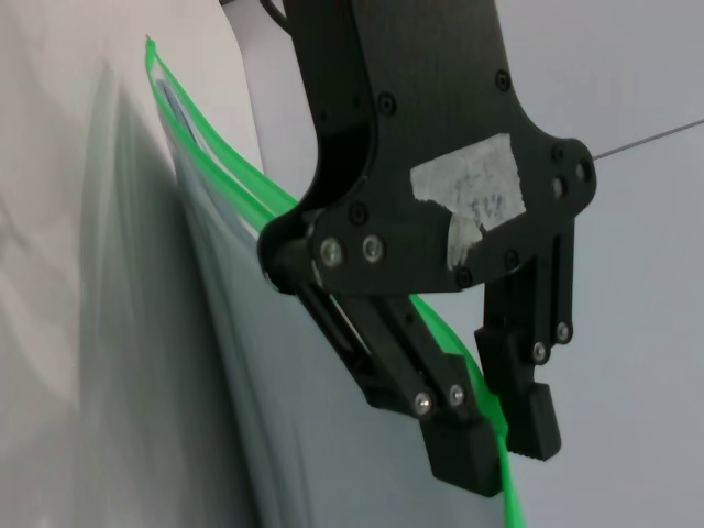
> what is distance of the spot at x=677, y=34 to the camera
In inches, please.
Approximately 20.3in.
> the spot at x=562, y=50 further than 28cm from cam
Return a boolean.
True
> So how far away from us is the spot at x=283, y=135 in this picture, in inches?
Estimated at 25.1in.
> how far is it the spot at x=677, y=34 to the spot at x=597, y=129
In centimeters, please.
9.4cm or so.
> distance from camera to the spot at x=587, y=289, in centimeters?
About 47.0cm.
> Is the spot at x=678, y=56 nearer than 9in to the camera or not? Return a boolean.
False
